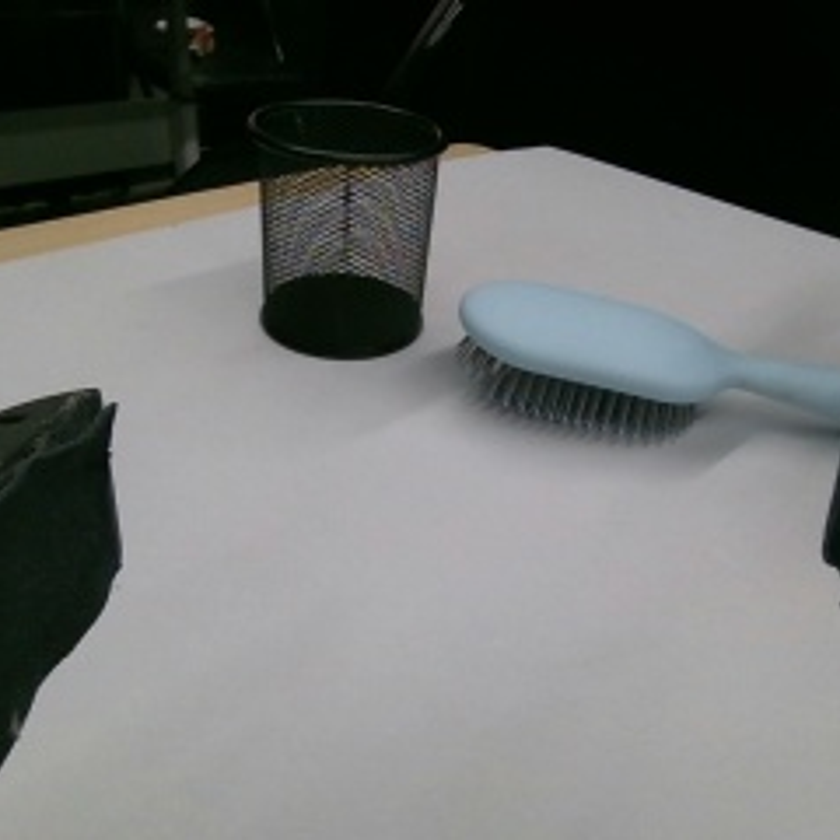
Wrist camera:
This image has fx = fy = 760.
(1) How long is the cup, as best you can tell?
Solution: About 125 mm
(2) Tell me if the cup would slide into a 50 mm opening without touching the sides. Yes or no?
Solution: No
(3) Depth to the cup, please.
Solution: About 312 mm
